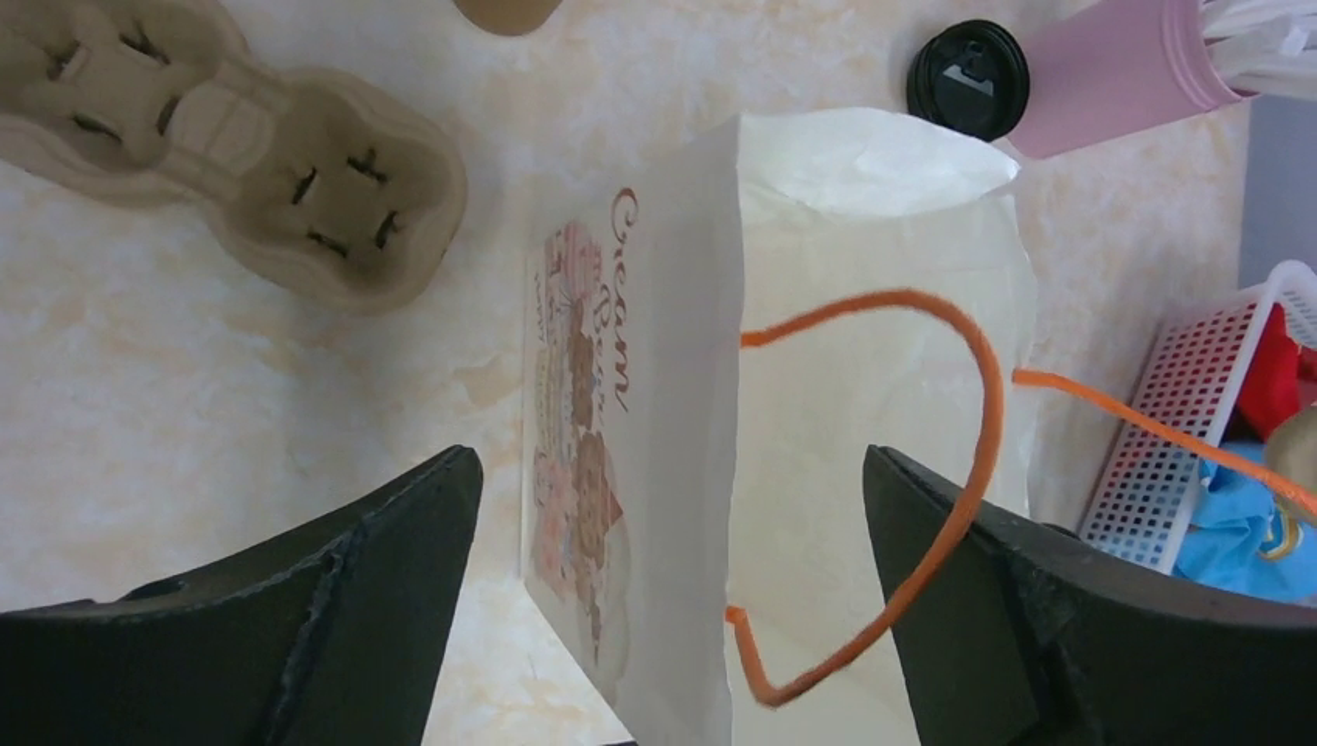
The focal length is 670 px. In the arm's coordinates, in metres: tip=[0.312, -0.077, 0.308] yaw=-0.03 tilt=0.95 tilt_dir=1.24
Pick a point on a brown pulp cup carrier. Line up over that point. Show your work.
Brown pulp cup carrier: pixel (148, 117)
Going straight down, the gripper lands at: (489, 414)
Gap right in the image ≈ -0.167 m
Gap up in the image ≈ 0.147 m
Image right, in the arm's axes = (cos(yaw), sin(yaw)) = (cos(-0.03), sin(-0.03)) = (1.000, -0.030)
Image up, in the arm's axes = (-sin(yaw), cos(yaw)) = (0.030, 1.000)
Move = gap right × image right + gap up × image up = -0.167 × (1.000, -0.030) + 0.147 × (0.030, 1.000) = (-0.163, 0.152) m
Target = tip + move = (0.312, -0.077) + (-0.163, 0.152) = (0.149, 0.075) m
Length of the move = √((-0.163)² + 0.152²) = 0.223 m
Lined up to begin with (within 0.02 m)? 0.223 ≥ 0.02, so no
